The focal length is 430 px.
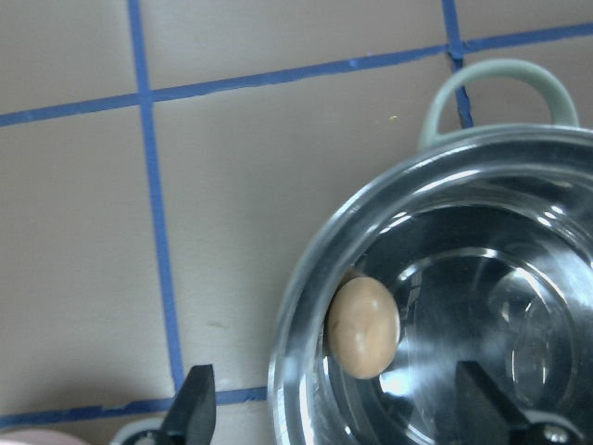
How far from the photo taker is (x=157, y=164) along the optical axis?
0.34 meters

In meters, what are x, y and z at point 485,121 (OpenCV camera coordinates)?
(0.144, -0.078, 0.335)

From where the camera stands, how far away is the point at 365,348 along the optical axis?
0.847 ft

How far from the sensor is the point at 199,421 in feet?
0.42

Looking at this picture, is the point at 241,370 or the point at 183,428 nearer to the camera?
the point at 183,428

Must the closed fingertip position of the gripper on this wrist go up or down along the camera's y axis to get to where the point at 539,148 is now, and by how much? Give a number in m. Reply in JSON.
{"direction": "up", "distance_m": 0.094}

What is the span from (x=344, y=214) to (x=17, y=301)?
0.29m

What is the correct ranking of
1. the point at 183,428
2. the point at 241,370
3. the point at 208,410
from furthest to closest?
the point at 241,370
the point at 208,410
the point at 183,428

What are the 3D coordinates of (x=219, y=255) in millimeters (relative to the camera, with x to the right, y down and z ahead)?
(-64, 26, 337)

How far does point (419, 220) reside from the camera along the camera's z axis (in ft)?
0.91

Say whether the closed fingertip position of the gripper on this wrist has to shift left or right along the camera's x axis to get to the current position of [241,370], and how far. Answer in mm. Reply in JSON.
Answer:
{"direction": "left", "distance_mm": 58}

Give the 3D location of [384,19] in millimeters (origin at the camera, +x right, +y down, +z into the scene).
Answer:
(68, -162, 343)

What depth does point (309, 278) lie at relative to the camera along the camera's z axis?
0.20m

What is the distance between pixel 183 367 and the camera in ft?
1.09

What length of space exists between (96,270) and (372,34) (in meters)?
0.29

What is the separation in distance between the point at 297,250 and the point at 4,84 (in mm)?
278

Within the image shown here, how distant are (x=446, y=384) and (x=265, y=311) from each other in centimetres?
13.9

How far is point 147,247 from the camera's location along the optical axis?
33.9cm

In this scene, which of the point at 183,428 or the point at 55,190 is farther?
the point at 55,190

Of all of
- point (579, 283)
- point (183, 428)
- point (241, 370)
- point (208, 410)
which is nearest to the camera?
point (183, 428)

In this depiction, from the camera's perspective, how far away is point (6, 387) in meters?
0.34

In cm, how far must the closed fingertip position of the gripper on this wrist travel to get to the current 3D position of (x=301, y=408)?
5.7

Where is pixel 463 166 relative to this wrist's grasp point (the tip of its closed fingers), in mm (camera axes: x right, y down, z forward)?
(70, -86, 54)

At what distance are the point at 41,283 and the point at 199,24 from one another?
0.24 m

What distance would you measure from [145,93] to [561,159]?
29.7 cm

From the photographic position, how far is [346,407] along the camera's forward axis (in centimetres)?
27.1

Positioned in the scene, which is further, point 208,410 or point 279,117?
point 279,117
